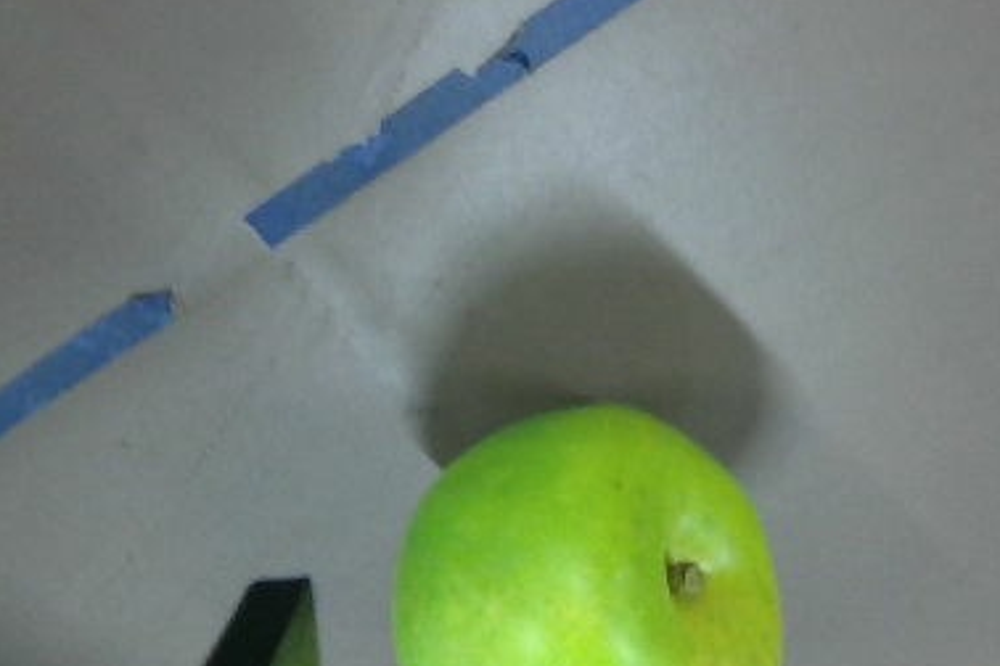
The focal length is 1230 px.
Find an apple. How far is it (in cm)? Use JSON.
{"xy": [583, 590], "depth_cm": 23.5}
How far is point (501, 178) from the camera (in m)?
0.26
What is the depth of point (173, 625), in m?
0.32
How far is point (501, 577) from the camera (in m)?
0.24
